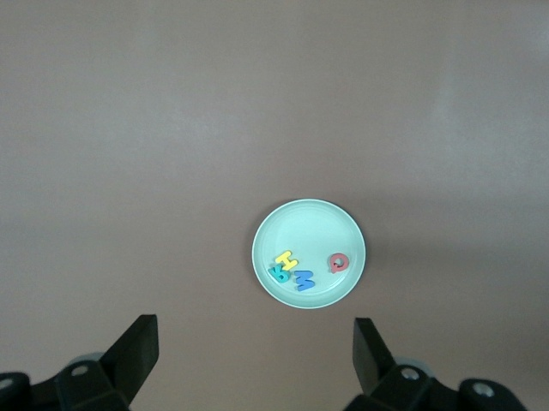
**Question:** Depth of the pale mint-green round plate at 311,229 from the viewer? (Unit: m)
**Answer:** Approximately 0.601 m.

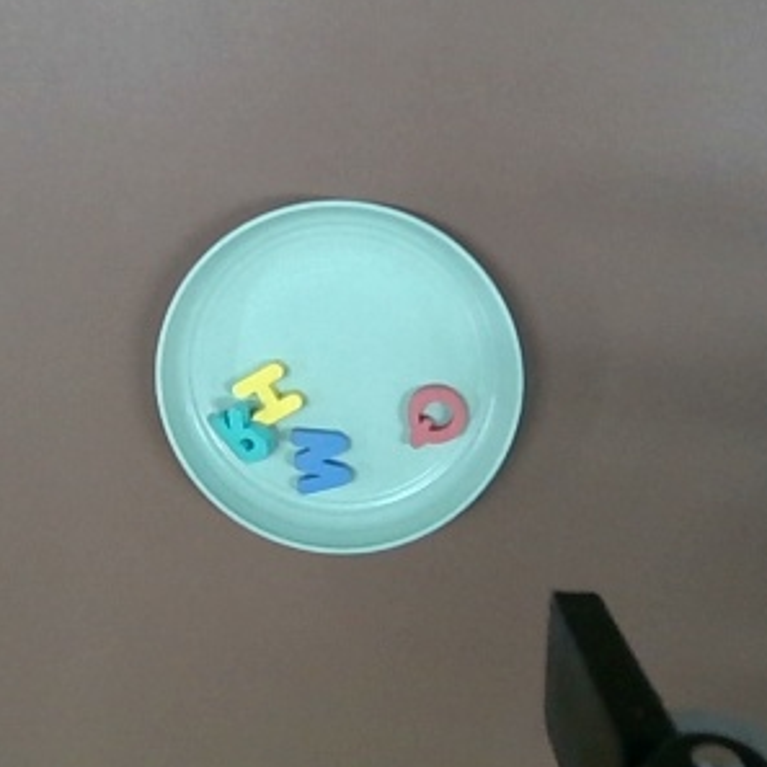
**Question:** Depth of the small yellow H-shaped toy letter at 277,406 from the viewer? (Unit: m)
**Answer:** Approximately 0.565 m.

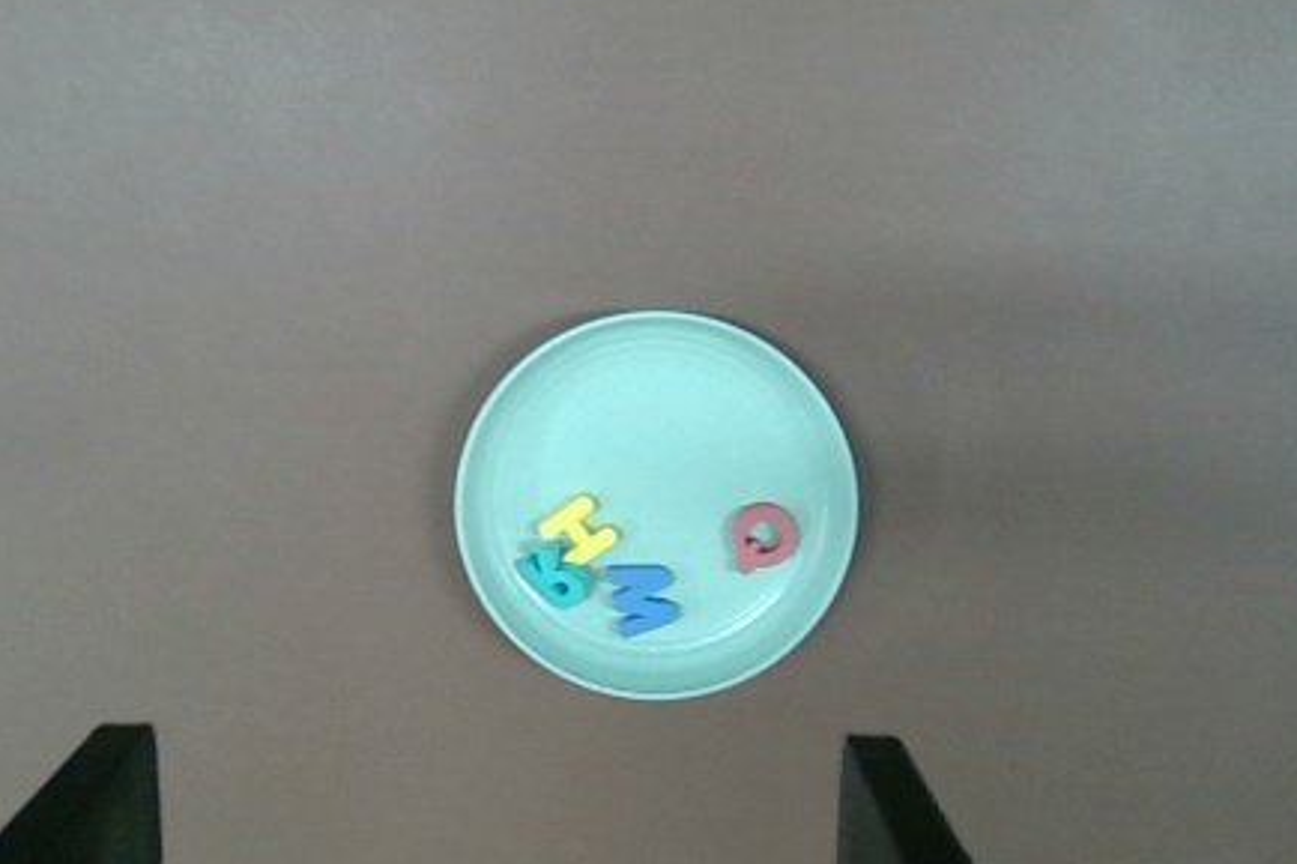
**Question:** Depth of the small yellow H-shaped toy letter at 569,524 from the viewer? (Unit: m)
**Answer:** Approximately 0.596 m.

